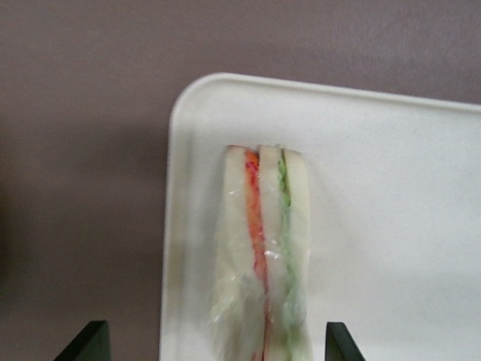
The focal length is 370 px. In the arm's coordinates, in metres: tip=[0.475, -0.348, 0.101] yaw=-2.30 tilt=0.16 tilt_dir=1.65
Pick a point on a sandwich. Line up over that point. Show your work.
Sandwich: at (265, 281)
Where the gripper would land: (229, 296)
Gap right in the image ≈ 0.018 m
Gap up in the image ≈ 0.007 m
Image right, in the arm's axes = (cos(yaw), sin(yaw)) = (cos(-2.30), sin(-2.30)) = (-0.666, -0.746)
Image up, in the arm's axes = (-sin(yaw), cos(yaw)) = (0.746, -0.666)
Move = gap right × image right + gap up × image up = 0.018 × (-0.666, -0.746) + 0.007 × (0.746, -0.666) = (-0.007, -0.018) m
New position = tip + move = (0.475, -0.348) + (-0.007, -0.018) = (0.468, -0.366) m
Distance to move = √((-0.007)² + (-0.018)²) = 0.019 m
Lined up already (within 0.02 m)? 0.019 < 0.02, so yes
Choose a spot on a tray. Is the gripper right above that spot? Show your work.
Tray: at (417, 224)
Where the gripper would land: (229, 296)
Gap right in the image ≈ 0.114 m
Gap up in the image ≈ 0.018 m
Image right, in the arm's axes = (cos(yaw), sin(yaw)) = (cos(-2.30), sin(-2.30)) = (-0.666, -0.746)
Image up, in the arm's axes = (-sin(yaw), cos(yaw)) = (0.746, -0.666)
Move = gap right × image right + gap up × image up = 0.114 × (-0.666, -0.746) + 0.018 × (0.746, -0.666) = (-0.062, -0.097) m
New position = tip + move = (0.475, -0.348) + (-0.062, -0.097) = (0.413, -0.445) m
Distance to move = √((-0.062)² + (-0.097)²) = 0.115 m
Lined up (within 0.02 m)? 0.115 ≥ 0.02, so no
